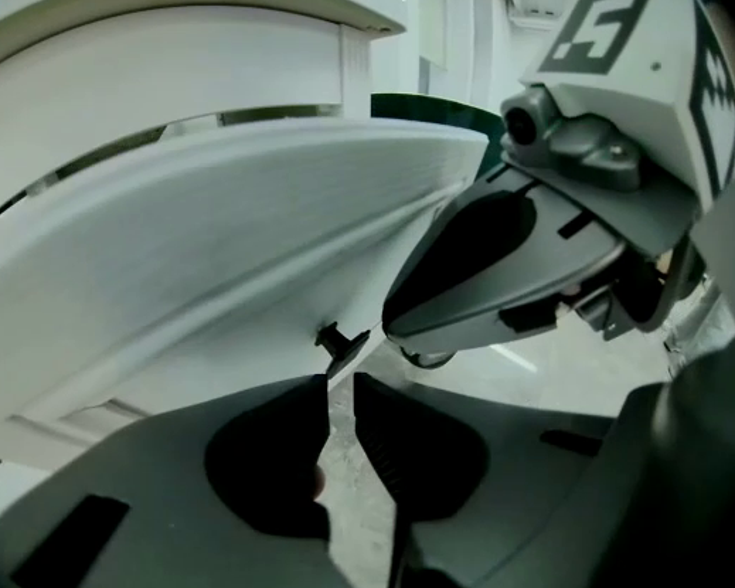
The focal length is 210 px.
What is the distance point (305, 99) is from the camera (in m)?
0.147

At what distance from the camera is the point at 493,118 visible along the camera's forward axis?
261 mm

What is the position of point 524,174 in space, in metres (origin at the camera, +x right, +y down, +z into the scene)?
(0.078, -0.055, 0.084)

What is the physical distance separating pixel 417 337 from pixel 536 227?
64 millimetres

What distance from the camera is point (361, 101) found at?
194mm

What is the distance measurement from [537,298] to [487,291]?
0.017 meters

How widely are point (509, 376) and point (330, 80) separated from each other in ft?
2.970

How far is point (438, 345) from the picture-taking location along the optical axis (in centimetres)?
8.9

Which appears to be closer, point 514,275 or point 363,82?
point 514,275

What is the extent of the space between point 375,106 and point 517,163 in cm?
34.4

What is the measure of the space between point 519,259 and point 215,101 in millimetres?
208

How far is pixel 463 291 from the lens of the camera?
0.079 metres

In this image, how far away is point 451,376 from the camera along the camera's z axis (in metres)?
0.669

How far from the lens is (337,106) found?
0.178 meters

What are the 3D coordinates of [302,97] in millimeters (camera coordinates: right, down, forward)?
(-55, -182, 143)

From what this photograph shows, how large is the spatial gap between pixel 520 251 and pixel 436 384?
0.674 metres

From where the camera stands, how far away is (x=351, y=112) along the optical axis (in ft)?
0.634

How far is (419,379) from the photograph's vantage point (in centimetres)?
65.3

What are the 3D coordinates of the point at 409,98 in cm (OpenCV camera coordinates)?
(8.2, -32.3, 27.5)
